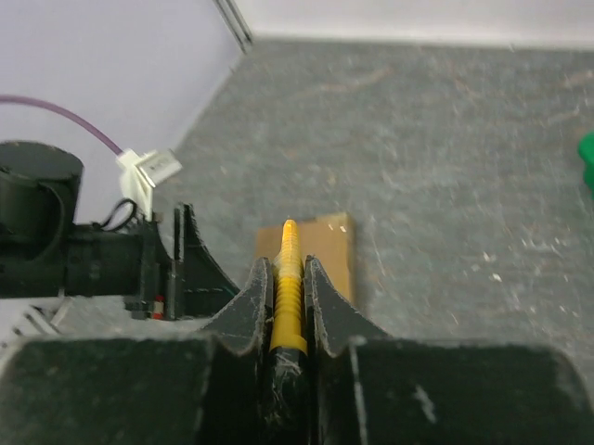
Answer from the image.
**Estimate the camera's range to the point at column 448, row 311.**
397 mm

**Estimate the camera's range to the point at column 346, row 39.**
681 mm

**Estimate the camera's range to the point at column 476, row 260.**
411 mm

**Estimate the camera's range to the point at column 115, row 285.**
303 mm

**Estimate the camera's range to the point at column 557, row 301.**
364 mm

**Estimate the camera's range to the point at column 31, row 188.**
238 mm

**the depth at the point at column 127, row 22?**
650 mm

